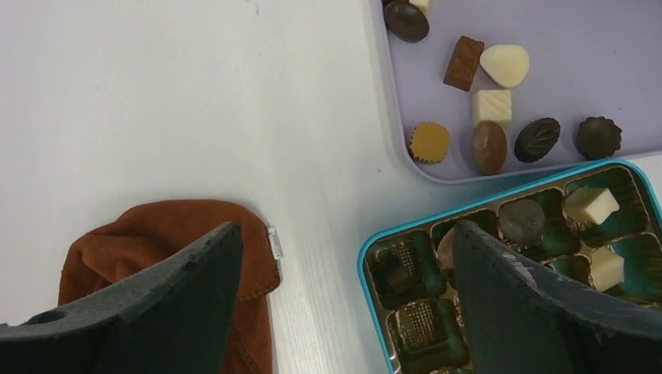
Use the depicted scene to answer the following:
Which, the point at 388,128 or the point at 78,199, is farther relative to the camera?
the point at 78,199

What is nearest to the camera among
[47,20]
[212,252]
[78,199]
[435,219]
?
[212,252]

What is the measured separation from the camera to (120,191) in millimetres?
347

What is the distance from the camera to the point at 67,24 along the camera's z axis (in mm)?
372

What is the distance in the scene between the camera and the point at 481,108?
30.5cm

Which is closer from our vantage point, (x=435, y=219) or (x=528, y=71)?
(x=435, y=219)

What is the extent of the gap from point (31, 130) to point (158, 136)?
108mm

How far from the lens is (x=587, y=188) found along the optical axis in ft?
0.898

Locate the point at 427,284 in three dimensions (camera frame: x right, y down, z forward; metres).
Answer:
(0.062, 0.062, 0.281)

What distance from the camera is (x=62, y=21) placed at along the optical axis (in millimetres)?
373

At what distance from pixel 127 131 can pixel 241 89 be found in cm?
9.6

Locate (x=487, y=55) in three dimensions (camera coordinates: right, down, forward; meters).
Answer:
(0.113, -0.095, 0.308)

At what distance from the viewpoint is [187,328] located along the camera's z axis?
0.100 meters

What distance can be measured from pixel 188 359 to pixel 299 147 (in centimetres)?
24.4

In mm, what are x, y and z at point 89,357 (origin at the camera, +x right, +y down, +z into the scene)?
(-34, 24, 63)

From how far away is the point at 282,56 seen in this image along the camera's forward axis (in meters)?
0.346

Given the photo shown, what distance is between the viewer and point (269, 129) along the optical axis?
0.339 m

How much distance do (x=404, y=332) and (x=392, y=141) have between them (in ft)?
0.447

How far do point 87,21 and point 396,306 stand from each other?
33.7cm

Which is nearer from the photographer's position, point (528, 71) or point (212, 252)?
point (212, 252)

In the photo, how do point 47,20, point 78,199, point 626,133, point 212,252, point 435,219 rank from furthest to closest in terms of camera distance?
1. point 47,20
2. point 78,199
3. point 626,133
4. point 435,219
5. point 212,252

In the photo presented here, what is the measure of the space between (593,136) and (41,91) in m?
0.426

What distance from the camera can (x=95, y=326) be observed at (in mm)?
68
